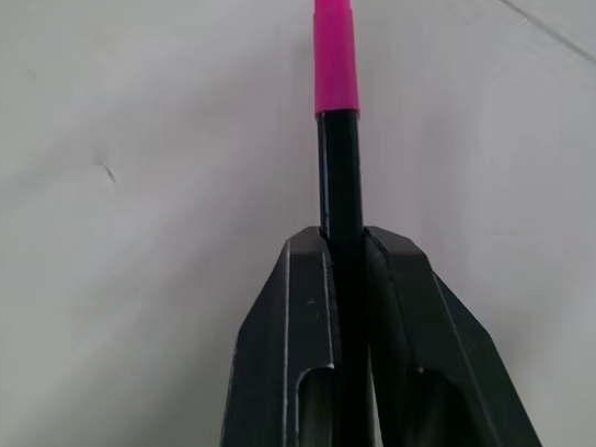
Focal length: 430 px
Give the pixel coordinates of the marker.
(340, 174)

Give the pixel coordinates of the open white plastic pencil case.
no open white plastic pencil case in view

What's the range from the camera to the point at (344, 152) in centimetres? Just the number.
9.3

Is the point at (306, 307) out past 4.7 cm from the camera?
yes

